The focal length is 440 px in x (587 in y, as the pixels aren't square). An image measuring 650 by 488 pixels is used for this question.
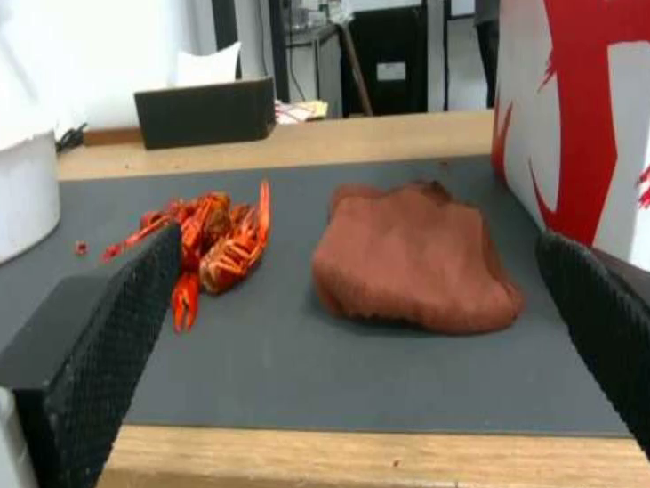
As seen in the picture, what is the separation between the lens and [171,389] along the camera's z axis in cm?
28.2

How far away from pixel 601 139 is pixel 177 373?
0.298 m

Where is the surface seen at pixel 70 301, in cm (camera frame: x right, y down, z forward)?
(-5.5, 0.9, 9.4)

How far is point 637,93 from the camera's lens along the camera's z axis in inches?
9.35

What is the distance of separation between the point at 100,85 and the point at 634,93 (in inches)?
36.01

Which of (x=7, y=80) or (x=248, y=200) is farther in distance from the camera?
(x=7, y=80)

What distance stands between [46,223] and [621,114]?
1.864 feet

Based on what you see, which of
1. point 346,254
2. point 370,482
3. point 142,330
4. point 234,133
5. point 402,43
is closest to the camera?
point 142,330

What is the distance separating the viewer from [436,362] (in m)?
0.276

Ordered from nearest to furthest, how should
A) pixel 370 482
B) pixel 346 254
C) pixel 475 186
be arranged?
pixel 370 482 → pixel 346 254 → pixel 475 186

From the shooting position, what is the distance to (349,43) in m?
2.521

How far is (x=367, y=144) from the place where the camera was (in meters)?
0.674

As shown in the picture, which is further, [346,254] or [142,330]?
[346,254]

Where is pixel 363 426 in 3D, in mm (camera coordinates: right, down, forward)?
(22, 76, 243)

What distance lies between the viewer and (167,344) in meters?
0.320

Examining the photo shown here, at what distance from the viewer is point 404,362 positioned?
280 mm

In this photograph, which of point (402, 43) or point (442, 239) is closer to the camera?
point (442, 239)

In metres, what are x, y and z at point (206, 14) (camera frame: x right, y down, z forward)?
(-0.282, -0.413, 1.013)

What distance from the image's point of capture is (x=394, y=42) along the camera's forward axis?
2.643m

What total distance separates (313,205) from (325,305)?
180 mm

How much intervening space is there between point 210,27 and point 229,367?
905mm

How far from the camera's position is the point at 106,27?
833 mm

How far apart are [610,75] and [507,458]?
180 mm
